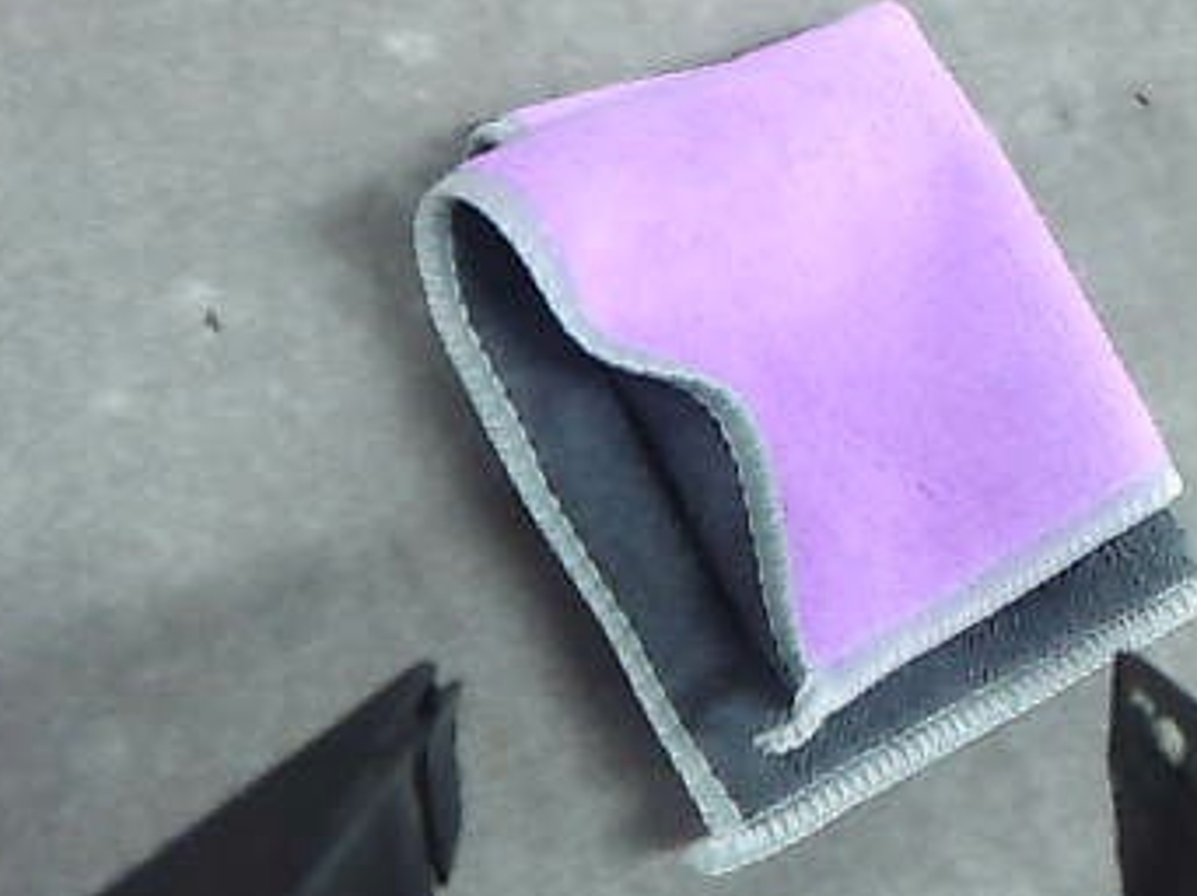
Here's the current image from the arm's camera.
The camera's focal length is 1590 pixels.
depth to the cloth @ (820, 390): 0.28m.
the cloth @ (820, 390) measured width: 0.11m.
